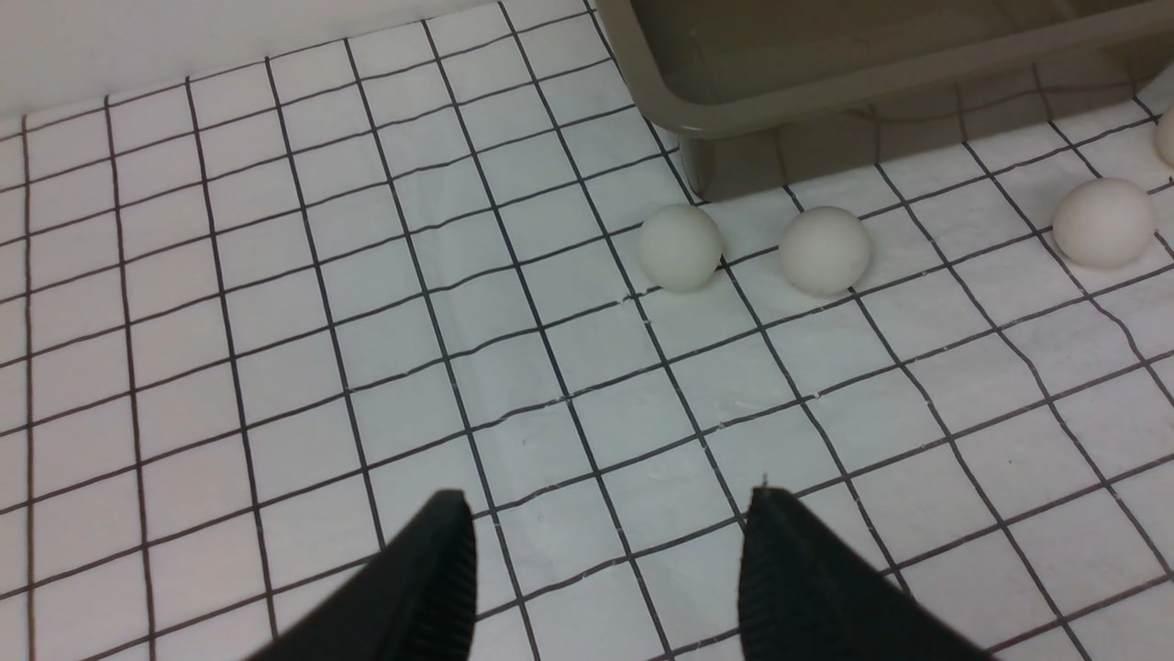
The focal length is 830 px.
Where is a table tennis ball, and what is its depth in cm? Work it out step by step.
Position in the image: (1102, 221)
Opposite edges: (1104, 179), (1104, 268)
Span in the image = 268 - 179 = 89 px
Actual span: about 4.1 cm
Distance from the camera = focal length * actual span / span in the image = 830 * 4.1 / 89 = 38.2 cm
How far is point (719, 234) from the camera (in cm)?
39.3
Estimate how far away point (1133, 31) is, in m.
0.347
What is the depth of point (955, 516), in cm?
34.0
